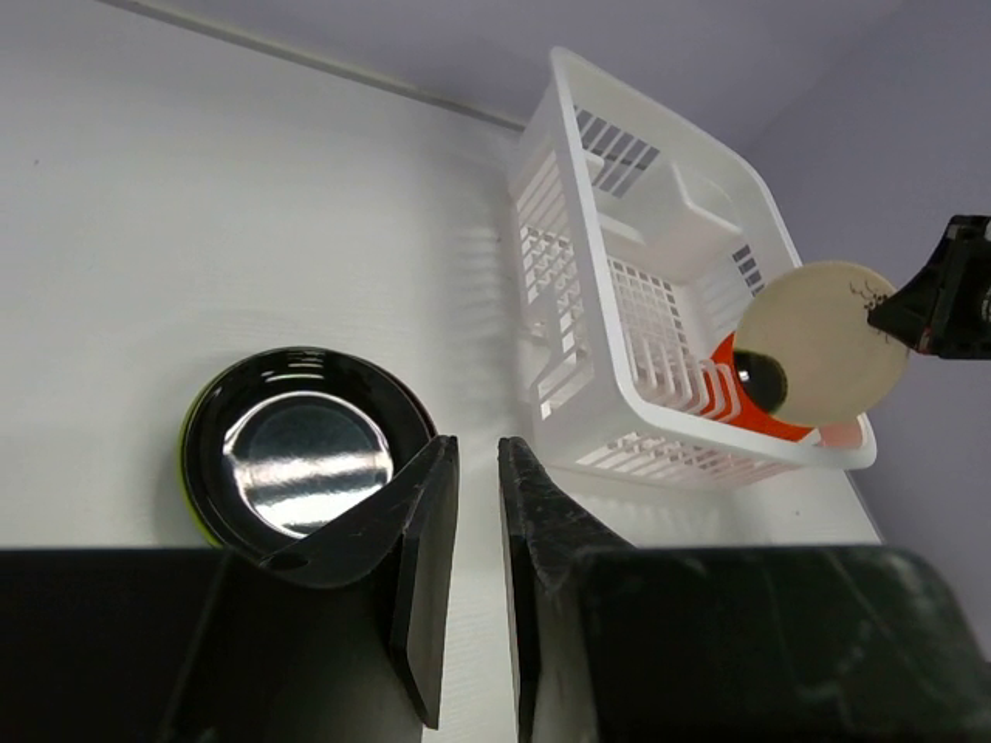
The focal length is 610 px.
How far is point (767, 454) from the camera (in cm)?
46.1
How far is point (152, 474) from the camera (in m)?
0.35
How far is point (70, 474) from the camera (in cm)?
32.5
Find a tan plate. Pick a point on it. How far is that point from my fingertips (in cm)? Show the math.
Where the fingertips would meet: pixel (476, 446), depth ≈ 14.9 cm
Tan plate: pixel (841, 364), depth ≈ 52.5 cm
Forward = object depth - fingertip depth = 52.5 - 14.9 = 37.6 cm
Right of the fingertips ≈ 30.4 cm
Down from the fingertips ≈ -3.0 cm
Distance = √(forward² + right² + down²) = √(37.6² + 30.4² + (-3.0)²) = 48.4 cm
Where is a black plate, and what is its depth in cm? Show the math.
Location: (298, 432)
Edges: (191, 500), (388, 375)
Size in pixels = √((388 - 191)² + (500 - 375)²) = 233 px
Actual size ≈ 14.1 cm
Depth = focal length × actual size / size in pixels = 610 × 14.1 / 233 = 36.9 cm
